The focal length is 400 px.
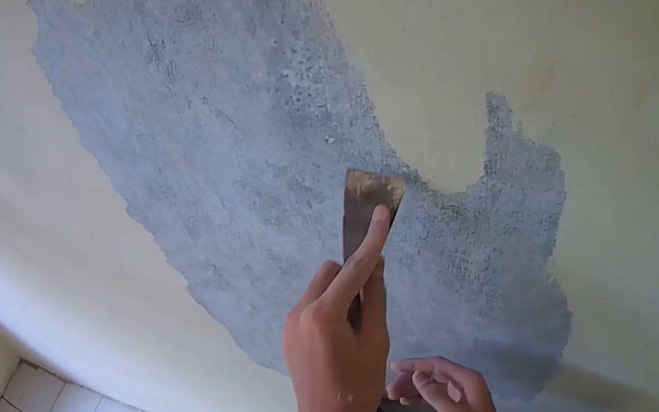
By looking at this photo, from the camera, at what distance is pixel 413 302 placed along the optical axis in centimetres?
43.5

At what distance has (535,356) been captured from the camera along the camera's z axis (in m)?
0.444

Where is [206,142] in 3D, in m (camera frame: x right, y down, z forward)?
(-0.117, -0.063, 0.369)

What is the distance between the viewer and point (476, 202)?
0.325 metres

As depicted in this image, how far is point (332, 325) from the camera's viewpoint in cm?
26.6

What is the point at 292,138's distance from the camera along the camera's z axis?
341mm

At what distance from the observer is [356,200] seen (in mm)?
320

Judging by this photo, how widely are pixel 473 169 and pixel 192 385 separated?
91.6 centimetres

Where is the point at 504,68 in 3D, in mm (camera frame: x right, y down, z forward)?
(119, -98, 247)

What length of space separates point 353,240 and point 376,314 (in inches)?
2.49

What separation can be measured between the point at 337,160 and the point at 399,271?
0.139 m

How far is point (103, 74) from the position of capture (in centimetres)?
34.0

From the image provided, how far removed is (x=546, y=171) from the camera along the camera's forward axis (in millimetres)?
284

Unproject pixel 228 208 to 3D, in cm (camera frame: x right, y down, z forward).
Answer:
(-10.7, 0.1, 42.0)

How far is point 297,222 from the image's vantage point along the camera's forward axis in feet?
1.327

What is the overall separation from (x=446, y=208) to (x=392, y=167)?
0.061m

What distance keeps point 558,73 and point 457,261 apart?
0.682ft

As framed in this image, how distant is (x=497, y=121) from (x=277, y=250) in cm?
27.1
